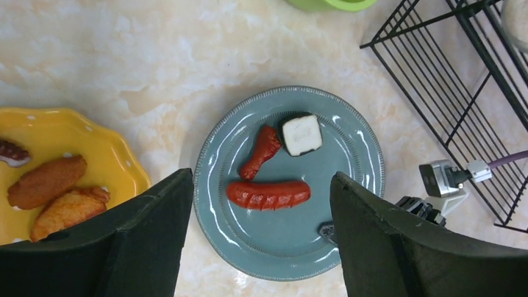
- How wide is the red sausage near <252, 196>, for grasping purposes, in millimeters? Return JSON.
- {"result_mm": 27}
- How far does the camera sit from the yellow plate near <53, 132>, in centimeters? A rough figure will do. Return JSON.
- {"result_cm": 29}
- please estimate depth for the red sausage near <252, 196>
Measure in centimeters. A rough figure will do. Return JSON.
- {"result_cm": 34}
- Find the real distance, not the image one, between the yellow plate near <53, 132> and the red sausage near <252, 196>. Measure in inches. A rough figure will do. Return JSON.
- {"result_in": 8}
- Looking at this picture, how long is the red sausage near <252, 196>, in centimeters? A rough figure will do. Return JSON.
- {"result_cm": 9}
